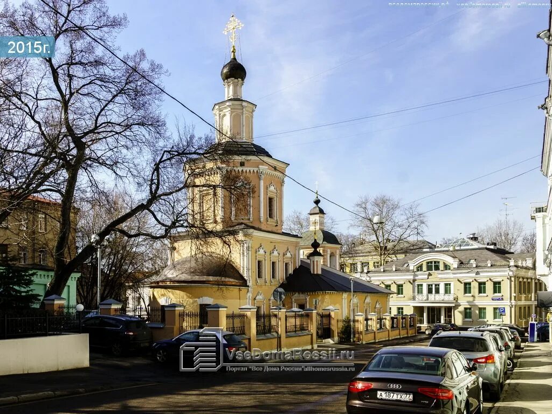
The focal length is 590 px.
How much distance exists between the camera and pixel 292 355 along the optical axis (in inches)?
1008

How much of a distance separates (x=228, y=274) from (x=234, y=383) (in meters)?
19.0

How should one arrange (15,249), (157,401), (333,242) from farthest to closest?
(333,242) > (15,249) > (157,401)

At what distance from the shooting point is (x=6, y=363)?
16088mm

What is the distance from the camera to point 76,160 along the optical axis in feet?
69.2

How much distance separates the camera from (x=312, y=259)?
43547mm

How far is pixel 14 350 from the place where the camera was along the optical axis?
16.3 metres

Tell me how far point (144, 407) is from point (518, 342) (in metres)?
27.9

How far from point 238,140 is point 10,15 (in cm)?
2081

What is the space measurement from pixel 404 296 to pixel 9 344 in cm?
5631

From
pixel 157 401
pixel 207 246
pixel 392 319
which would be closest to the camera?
pixel 157 401

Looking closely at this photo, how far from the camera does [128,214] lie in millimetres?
22710

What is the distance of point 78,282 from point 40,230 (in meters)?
24.2

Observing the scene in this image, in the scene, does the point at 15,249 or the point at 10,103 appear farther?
the point at 15,249

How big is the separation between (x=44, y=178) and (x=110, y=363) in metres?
6.75

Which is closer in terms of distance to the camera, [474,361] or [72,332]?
[474,361]

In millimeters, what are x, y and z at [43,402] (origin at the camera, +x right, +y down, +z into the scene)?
(-4934, 4155, 12408)

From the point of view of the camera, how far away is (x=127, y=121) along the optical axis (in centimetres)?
2285

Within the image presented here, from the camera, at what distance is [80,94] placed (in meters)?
22.5

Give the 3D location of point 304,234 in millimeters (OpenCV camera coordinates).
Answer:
(3161, 3107, 65745)

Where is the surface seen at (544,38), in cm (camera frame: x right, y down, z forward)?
(924, -579, 2033)

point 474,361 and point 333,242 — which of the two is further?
point 333,242

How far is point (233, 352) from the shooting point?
2010 cm
